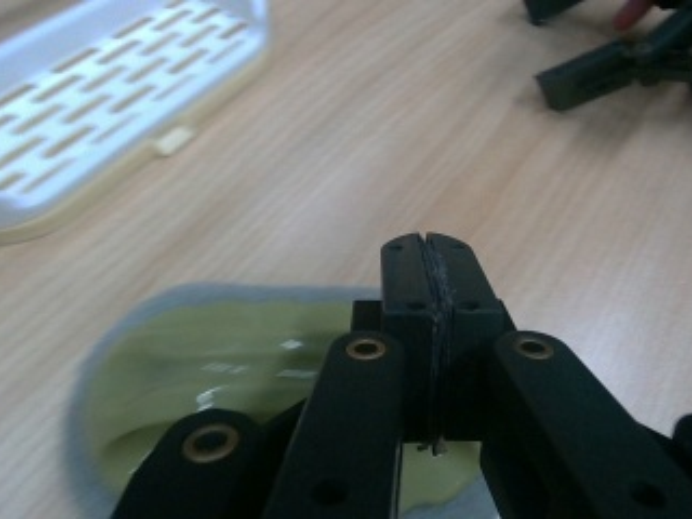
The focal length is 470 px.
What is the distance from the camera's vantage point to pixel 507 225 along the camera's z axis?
203 millimetres

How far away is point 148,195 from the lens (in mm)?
201

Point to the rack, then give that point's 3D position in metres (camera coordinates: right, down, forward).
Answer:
(59, 120), at (-0.118, -0.058, 0.201)

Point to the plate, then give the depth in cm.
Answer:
(234, 379), 16.6 cm

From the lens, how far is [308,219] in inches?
7.82

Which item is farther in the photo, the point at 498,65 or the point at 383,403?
the point at 498,65

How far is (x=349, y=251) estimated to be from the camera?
0.192 meters

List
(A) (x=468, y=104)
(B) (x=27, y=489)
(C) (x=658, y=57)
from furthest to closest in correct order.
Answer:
(A) (x=468, y=104) > (C) (x=658, y=57) > (B) (x=27, y=489)

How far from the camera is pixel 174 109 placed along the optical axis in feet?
0.678

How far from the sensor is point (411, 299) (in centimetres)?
8.8

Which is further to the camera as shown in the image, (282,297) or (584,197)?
(584,197)

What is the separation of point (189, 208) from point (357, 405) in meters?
0.157

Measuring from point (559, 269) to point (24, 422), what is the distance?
0.204 m

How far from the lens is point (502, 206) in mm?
208

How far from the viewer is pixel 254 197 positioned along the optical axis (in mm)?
203

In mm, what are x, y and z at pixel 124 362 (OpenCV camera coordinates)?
(-75, 35, 166)

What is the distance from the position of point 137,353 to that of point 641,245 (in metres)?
0.211

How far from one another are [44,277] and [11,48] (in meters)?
0.098

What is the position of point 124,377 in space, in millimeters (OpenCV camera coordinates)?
(-74, 40, 163)
